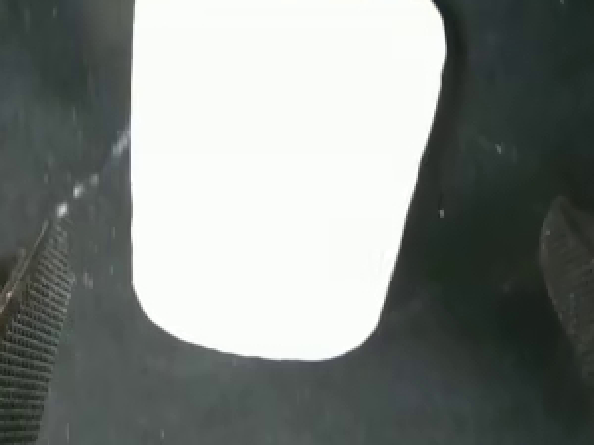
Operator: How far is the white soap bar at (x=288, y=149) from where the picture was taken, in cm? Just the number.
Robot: 12.8
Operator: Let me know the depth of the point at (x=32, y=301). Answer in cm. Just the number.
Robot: 10.1
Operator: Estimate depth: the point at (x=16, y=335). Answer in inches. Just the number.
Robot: 3.7
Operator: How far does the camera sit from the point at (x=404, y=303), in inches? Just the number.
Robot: 6.9
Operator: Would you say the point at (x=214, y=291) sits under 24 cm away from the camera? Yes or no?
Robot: yes
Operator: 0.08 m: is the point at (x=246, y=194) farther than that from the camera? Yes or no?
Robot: yes
